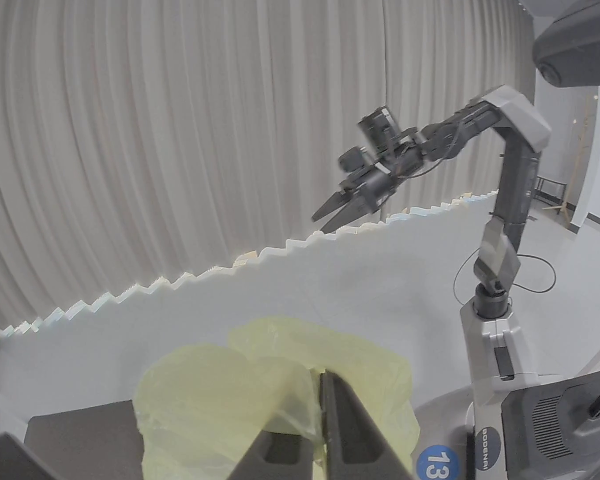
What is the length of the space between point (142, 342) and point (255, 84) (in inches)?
57.50

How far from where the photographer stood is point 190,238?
1311mm

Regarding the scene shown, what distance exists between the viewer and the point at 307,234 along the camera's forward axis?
1652 mm

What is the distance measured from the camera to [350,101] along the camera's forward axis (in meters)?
1.276

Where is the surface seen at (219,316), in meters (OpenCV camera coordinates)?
(-0.418, 0.385, 1.103)

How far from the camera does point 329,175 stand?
4.827 ft

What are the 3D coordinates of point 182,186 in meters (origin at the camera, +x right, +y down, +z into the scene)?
(-0.658, -0.302, 1.197)

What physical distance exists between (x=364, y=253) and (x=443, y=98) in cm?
135.1

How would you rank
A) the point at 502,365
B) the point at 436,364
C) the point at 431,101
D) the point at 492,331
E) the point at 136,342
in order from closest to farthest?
the point at 502,365
the point at 492,331
the point at 436,364
the point at 136,342
the point at 431,101

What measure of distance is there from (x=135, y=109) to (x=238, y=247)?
40.64 inches

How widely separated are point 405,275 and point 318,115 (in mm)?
1078

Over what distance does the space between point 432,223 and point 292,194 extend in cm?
121.1

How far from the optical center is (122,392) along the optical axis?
27.86 inches

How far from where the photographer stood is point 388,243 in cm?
156.7

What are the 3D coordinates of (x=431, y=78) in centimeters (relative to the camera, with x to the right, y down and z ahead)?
(92.2, -118.1, 129.7)

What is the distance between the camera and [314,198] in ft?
5.011

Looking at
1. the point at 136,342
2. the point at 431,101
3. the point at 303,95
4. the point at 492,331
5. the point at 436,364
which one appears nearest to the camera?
the point at 492,331

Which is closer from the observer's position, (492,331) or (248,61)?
(492,331)

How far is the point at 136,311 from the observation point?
1156 mm

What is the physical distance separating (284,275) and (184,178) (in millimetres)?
804

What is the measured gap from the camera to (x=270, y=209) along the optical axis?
4.776 feet

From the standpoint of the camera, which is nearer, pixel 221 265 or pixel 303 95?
pixel 303 95

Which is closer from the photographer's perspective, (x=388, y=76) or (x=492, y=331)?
(x=492, y=331)
